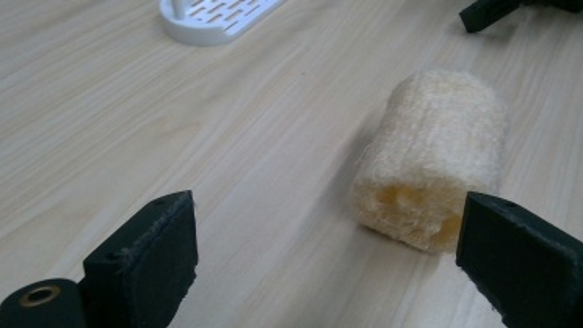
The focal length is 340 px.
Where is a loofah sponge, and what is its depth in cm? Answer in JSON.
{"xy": [433, 156], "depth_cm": 13.6}
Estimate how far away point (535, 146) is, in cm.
22.6
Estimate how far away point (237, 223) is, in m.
0.18
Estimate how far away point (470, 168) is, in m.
0.13
